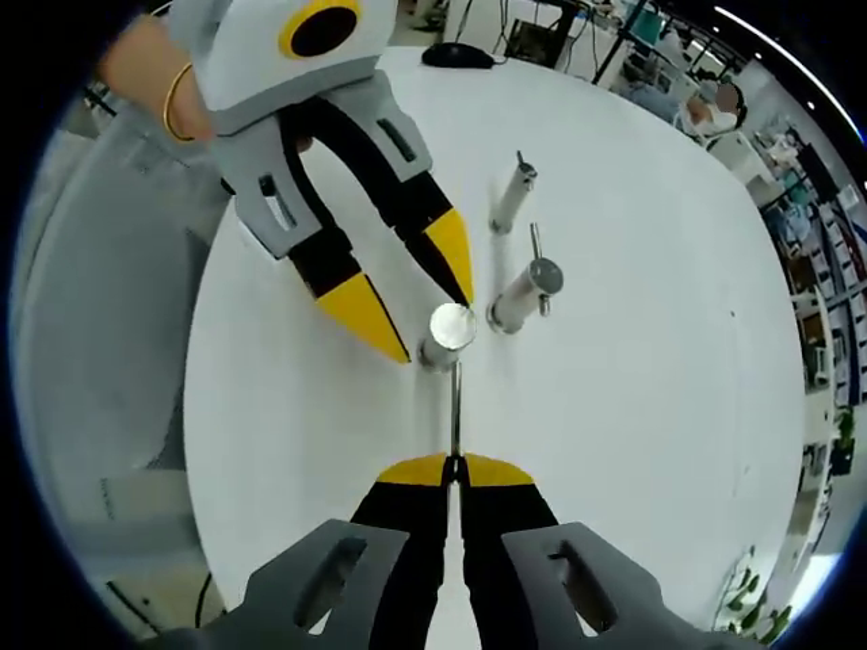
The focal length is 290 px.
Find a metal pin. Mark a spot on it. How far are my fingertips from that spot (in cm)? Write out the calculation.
Where the fingertips would meet: at (457, 459), depth ≈ 12.5 cm
Metal pin: at (450, 335), depth ≈ 11.4 cm
Forward = object depth - fingertip depth = 11.4 - 12.5 = -1.1 cm
Right of the fingertips ≈ -0.3 cm
Down from the fingertips ≈ -5.9 cm
Distance = √(forward² + right² + down²) = √((-1.1)² + (-0.3)² + (-5.9)²) = 6.0 cm
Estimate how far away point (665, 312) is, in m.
0.216
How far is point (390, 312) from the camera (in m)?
0.182
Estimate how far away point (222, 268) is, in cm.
17.1
